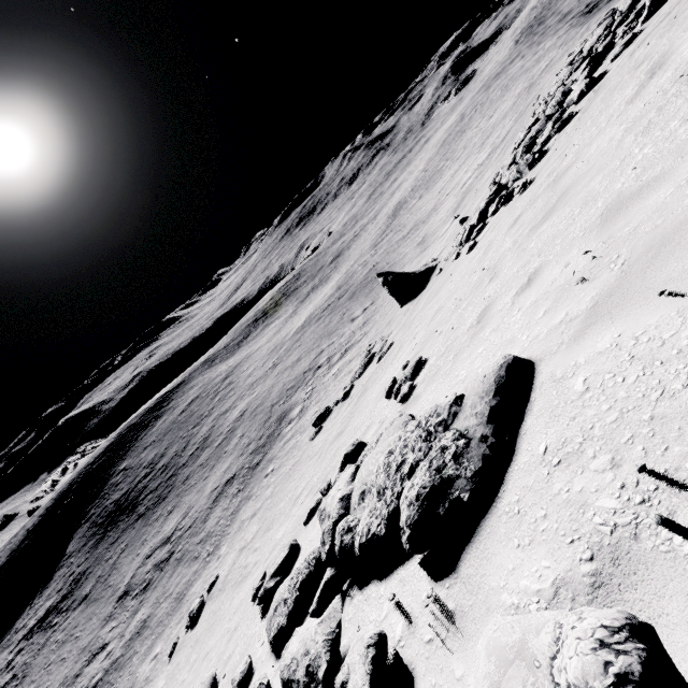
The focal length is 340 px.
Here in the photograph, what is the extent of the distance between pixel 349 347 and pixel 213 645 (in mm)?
15612

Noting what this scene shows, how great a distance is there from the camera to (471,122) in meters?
44.1

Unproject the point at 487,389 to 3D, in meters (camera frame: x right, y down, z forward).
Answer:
(1.39, 0.44, 3.34)

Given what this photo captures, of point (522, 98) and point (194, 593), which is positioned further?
point (522, 98)

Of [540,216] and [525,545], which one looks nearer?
[525,545]

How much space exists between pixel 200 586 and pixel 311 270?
59830 millimetres

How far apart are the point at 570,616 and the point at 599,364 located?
1.84 metres

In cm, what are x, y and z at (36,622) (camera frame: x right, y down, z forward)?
(-2851, 2582, 3184)

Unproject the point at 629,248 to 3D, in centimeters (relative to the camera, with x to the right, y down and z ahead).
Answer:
(266, -89, 320)

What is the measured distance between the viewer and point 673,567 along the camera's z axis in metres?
1.38

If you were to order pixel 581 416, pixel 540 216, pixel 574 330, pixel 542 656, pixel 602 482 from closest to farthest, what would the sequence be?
pixel 542 656
pixel 602 482
pixel 581 416
pixel 574 330
pixel 540 216

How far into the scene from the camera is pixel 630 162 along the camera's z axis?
4.52m

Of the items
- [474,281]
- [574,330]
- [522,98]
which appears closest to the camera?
[574,330]

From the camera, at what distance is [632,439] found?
1908mm

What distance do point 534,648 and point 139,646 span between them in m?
24.0

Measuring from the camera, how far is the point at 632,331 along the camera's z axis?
8.07ft

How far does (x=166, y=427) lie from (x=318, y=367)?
106 feet

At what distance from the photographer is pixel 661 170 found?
3.64 metres

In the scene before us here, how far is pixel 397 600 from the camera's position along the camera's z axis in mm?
3008

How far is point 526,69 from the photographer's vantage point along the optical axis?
39156 mm

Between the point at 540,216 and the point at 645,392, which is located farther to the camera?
the point at 540,216

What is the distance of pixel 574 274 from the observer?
12.6ft

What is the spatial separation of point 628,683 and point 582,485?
45.6 inches
